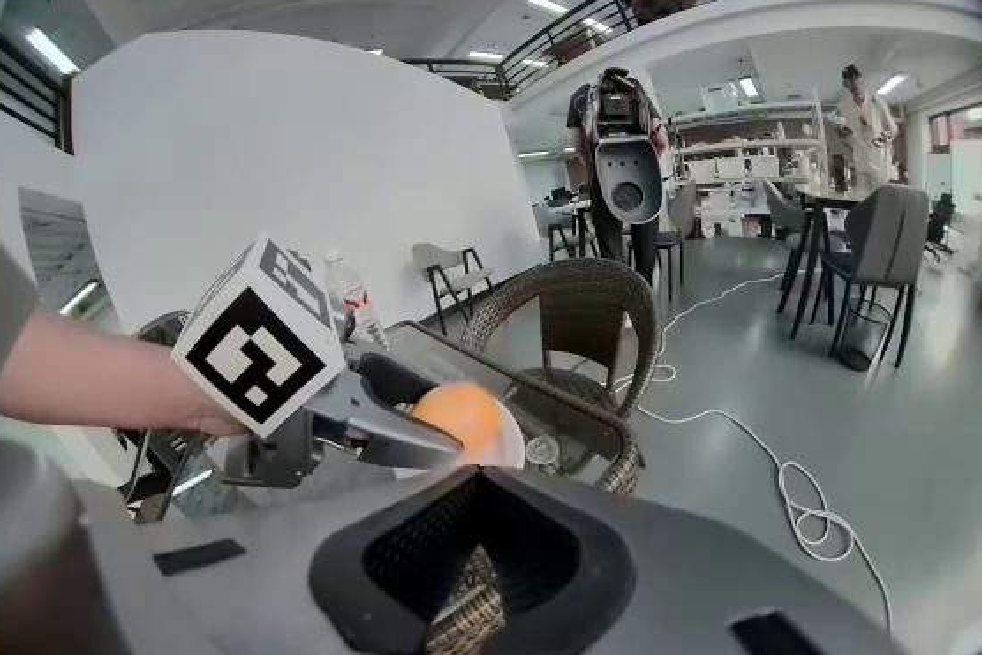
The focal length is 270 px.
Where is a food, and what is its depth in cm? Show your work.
Position in the image: (461, 408)
Edge pixels: (430, 391), (497, 434)
Size in the image = √((497 − 430)² + (434 − 391)²) = 80 px
Real size ≈ 6.5 cm
Distance from the camera = focal length × real size / size in the image = 270 × 6.5 / 80 = 21.9 cm
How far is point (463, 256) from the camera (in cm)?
203.6
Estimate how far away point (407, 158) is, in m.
1.920
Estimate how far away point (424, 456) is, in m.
0.172
